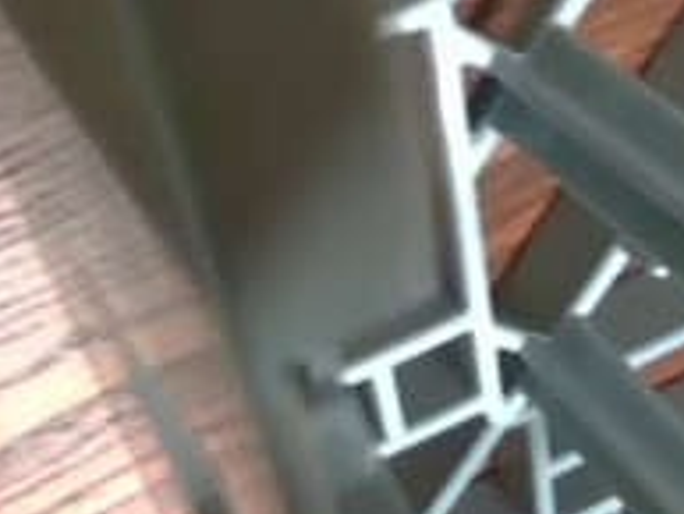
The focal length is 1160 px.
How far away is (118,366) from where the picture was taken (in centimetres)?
17.0

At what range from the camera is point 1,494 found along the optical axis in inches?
7.08

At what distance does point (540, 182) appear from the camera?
0.577 feet

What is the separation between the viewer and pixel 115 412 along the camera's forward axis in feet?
0.595

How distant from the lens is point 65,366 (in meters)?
0.173

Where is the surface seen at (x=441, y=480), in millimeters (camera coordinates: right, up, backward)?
(16, -36, -183)

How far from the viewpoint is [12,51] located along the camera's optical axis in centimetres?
13.5

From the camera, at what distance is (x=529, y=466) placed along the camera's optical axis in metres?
0.192

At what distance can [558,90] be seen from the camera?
137mm

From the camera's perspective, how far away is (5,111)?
0.142 meters
